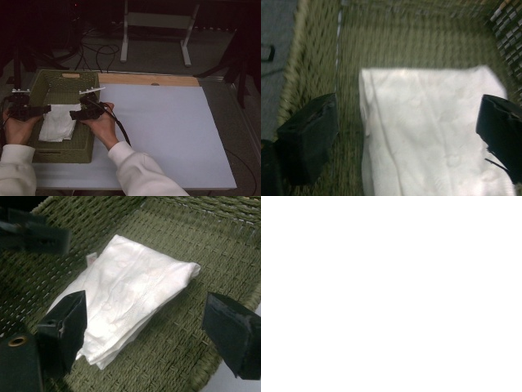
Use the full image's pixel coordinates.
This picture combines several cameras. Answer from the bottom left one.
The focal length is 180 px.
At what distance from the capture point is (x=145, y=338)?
0.223m

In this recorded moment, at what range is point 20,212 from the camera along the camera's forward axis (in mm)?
199

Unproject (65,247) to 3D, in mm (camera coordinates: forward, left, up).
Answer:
(165, 61, 43)

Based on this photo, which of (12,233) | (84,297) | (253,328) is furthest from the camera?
(12,233)

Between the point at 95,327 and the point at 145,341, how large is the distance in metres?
0.064

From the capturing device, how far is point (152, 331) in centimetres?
22.5

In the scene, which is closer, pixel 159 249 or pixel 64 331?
pixel 64 331

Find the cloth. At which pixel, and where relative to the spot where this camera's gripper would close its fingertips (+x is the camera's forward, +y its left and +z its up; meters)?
[130, 285], offset (0.112, 0.007, 0.017)

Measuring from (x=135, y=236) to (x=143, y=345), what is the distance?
0.193 m

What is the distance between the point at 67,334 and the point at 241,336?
0.071m

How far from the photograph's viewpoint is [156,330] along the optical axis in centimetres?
22.5

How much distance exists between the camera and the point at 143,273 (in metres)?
0.228

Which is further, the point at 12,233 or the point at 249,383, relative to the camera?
the point at 249,383

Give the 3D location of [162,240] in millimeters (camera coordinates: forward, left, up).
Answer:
(295, -52, 89)

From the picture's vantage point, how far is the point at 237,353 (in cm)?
7.3

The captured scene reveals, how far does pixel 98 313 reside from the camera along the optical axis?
227mm

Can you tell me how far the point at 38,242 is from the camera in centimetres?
14.8

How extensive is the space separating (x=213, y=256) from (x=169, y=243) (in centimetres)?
7.1
